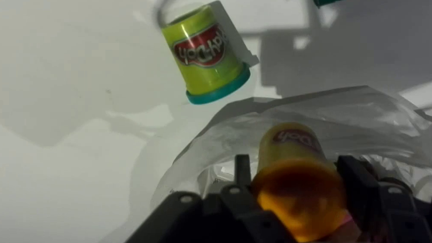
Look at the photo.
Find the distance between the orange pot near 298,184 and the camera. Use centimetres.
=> 14.9 cm
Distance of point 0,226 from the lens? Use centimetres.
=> 43.3 cm
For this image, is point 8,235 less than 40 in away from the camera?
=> Yes
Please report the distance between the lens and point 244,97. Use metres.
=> 0.277 m
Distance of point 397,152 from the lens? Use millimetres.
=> 247 mm
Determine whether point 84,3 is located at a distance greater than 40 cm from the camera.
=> No
